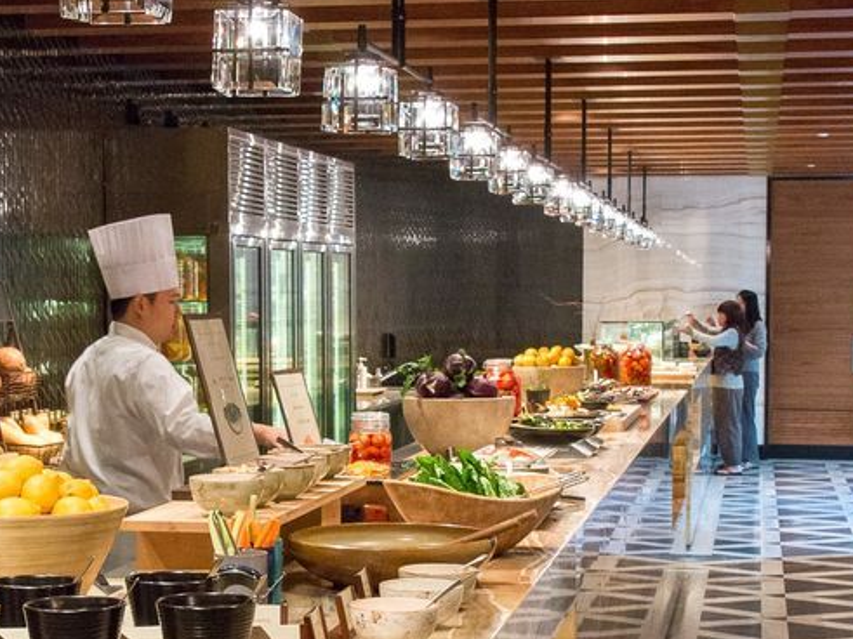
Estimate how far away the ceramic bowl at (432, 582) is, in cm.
316.0
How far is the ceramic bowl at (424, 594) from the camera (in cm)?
290.9
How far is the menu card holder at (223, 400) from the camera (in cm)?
486.7
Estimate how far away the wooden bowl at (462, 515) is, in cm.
390.2
